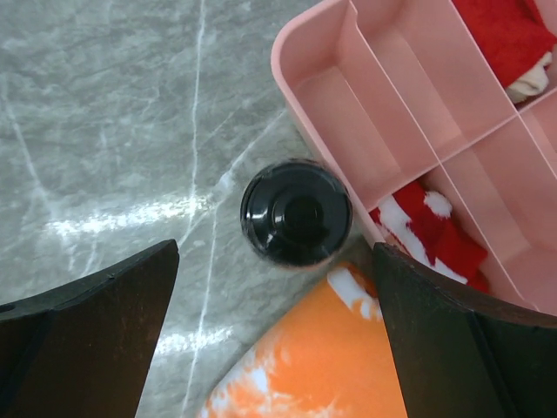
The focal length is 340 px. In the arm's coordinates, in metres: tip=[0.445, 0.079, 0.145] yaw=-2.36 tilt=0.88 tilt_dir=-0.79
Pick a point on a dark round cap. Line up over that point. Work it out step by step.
Dark round cap: pixel (297, 208)
Spot straight below the gripper: (274, 245)
Gap right in the image ≈ 0.011 m
Gap up in the image ≈ 0.018 m
Image right, in the arm's axes = (cos(yaw), sin(yaw)) = (cos(-2.36), sin(-2.36)) = (-0.710, -0.704)
Image up, in the arm's axes = (-sin(yaw), cos(yaw)) = (0.704, -0.710)
Move = gap right × image right + gap up × image up = 0.011 × (-0.710, -0.704) + 0.018 × (0.704, -0.710) = (0.005, -0.021) m
Goal = tip + move = (0.445, 0.079) + (0.005, -0.021) = (0.450, 0.058) m
Distance to move = √(0.005² + (-0.021)²) = 0.022 m
Lined up already (within 0.02 m)? 0.022 ≥ 0.02, so no
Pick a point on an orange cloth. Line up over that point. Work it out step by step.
Orange cloth: pixel (324, 365)
Spot straight below the gripper: (274, 245)
Gap right in the image ≈ 0.032 m
Gap up in the image ≈ -0.093 m
Image right, in the arm's axes = (cos(yaw), sin(yaw)) = (cos(-2.36), sin(-2.36)) = (-0.710, -0.704)
Image up, in the arm's axes = (-sin(yaw), cos(yaw)) = (0.704, -0.710)
Move = gap right × image right + gap up × image up = 0.032 × (-0.710, -0.704) + (-0.093) × (0.704, -0.710) = (-0.088, 0.044) m
Goal = tip + move = (0.445, 0.079) + (-0.088, 0.044) = (0.357, 0.123) m
Distance to move = √((-0.088)² + 0.044²) = 0.098 m
Lined up already (within 0.02 m)? 0.098 ≥ 0.02, so no
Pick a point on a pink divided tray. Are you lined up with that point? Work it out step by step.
Pink divided tray: pixel (397, 100)
Spot straight below the gripper: (274, 245)
Gap right in the image ≈ 0.077 m
Gap up in the image ≈ 0.087 m
Image right, in the arm's axes = (cos(yaw), sin(yaw)) = (cos(-2.36), sin(-2.36)) = (-0.710, -0.704)
Image up, in the arm's axes = (-sin(yaw), cos(yaw)) = (0.704, -0.710)
Move = gap right × image right + gap up × image up = 0.077 × (-0.710, -0.704) + 0.087 × (0.704, -0.710) = (0.007, -0.116) m
Goal = tip + move = (0.445, 0.079) + (0.007, -0.116) = (0.452, -0.037) m
Distance to move = √(0.007² + (-0.116)²) = 0.116 m
Lined up (within 0.02 m)? 0.116 ≥ 0.02, so no
